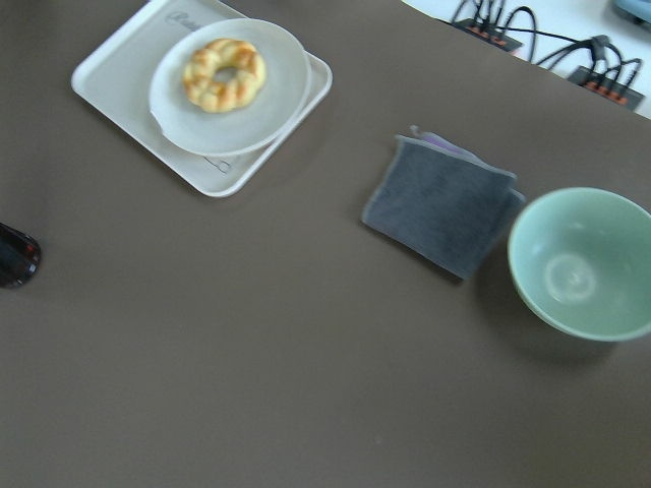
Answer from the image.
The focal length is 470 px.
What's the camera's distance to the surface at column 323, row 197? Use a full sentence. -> In this image, the depth of the surface at column 323, row 197 is roughly 516 mm.
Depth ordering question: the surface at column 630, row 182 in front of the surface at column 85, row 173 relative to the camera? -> Yes.
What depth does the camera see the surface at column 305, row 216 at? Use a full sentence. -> Looking through the camera, the surface at column 305, row 216 is about 511 mm away.
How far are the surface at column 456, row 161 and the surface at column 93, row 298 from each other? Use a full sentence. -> The surface at column 93, row 298 lies at a distance from the surface at column 456, row 161 of about 419 mm.
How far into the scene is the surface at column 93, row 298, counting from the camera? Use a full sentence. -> The picture puts the surface at column 93, row 298 at a depth of 511 mm.
